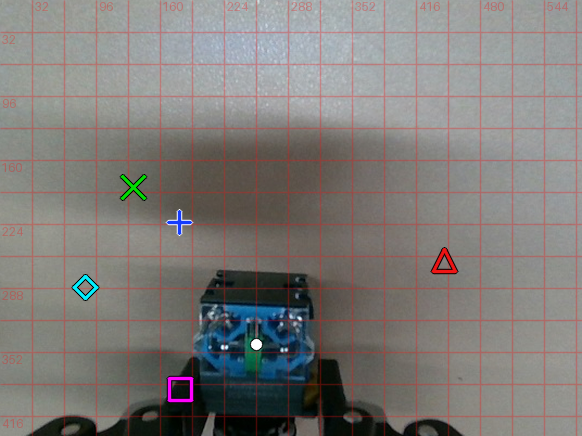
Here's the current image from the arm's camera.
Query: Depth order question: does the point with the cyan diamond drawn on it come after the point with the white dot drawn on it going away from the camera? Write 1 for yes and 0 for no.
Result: 1
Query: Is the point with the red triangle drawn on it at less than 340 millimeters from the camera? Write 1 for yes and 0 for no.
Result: 1
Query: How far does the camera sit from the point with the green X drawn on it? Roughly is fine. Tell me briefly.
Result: About 139 millimeters.
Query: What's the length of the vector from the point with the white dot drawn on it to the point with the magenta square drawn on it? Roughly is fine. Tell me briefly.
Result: Straight line: 31 millimeters.
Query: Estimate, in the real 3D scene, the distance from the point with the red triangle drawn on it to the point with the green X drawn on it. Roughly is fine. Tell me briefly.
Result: Just about 109 millimeters.
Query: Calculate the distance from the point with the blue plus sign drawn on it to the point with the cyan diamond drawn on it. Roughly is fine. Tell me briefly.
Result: Roughly 43 millimeters in a straight line.
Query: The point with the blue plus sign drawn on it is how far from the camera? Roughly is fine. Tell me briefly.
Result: Roughly 142 millimeters from the viewpoint.
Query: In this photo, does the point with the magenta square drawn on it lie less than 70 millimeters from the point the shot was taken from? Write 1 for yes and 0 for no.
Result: 0
